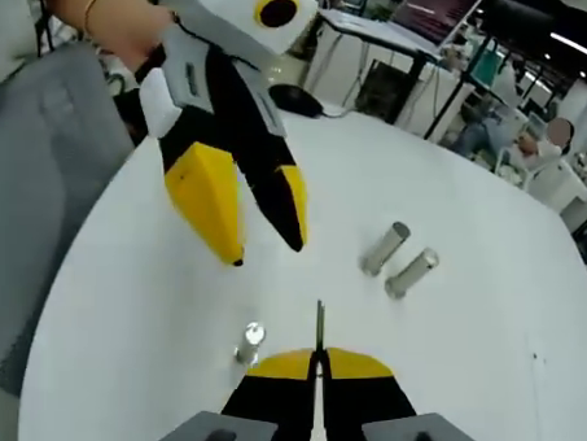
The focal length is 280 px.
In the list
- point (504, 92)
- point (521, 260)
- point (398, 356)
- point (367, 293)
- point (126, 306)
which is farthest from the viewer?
point (504, 92)

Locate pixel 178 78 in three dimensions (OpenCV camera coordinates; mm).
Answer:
(-53, -64, 104)

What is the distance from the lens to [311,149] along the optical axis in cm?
38.9

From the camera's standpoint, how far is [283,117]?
432 millimetres

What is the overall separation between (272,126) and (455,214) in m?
0.364

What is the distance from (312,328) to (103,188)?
27.6 cm

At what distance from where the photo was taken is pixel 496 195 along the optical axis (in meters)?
0.508

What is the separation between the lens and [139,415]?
0.444 feet

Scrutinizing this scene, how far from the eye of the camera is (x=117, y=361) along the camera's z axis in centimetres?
15.6

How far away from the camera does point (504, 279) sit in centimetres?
32.7

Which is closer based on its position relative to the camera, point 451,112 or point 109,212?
point 109,212

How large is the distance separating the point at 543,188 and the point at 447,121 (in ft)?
5.345

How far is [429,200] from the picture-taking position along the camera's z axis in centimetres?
39.3

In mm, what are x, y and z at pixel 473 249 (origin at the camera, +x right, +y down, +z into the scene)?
(270, 43, 349)

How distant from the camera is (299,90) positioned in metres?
0.450

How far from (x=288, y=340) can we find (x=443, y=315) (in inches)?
7.03

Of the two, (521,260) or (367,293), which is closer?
(367,293)

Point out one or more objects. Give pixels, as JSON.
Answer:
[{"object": "cotter pin", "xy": [320, 328]}]
